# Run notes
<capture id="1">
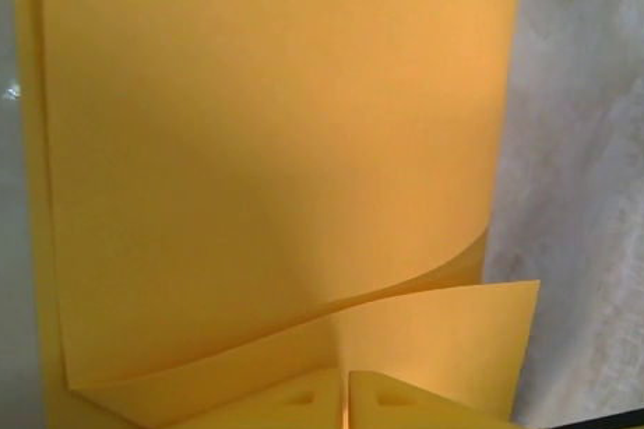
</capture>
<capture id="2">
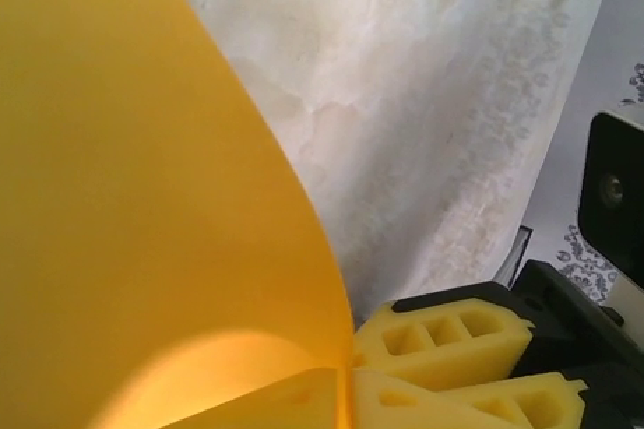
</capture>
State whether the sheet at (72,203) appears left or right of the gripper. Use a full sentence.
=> With respect to the fingers, the sheet at (72,203) is located on the left.
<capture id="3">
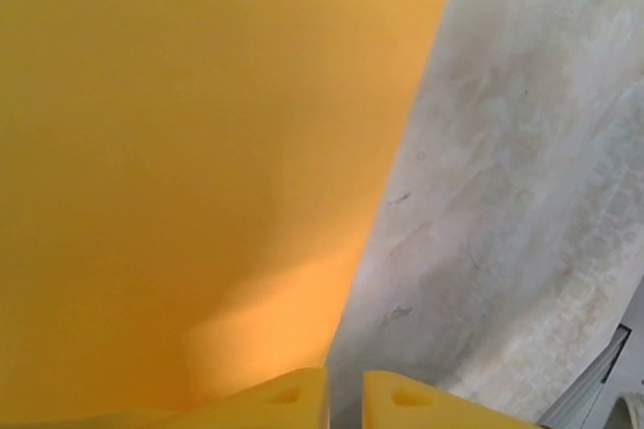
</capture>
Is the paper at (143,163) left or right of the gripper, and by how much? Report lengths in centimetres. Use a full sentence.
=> Measured left/right from the fingertips, the paper at (143,163) sits 2.9 centimeters to the left.
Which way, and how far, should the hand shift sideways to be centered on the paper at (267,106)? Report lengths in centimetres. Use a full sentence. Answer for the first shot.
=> The lateral offset of the paper at (267,106) from the gripper fingertips is 1.1 centimeters to the left.
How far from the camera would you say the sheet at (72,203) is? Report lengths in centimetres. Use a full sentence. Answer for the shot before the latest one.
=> Along the camera's viewing axis, the sheet at (72,203) is 6.4 centimeters out.
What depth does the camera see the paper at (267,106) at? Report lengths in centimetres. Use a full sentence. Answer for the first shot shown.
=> The estimated depth of the paper at (267,106) from the camera is 7.6 centimeters.
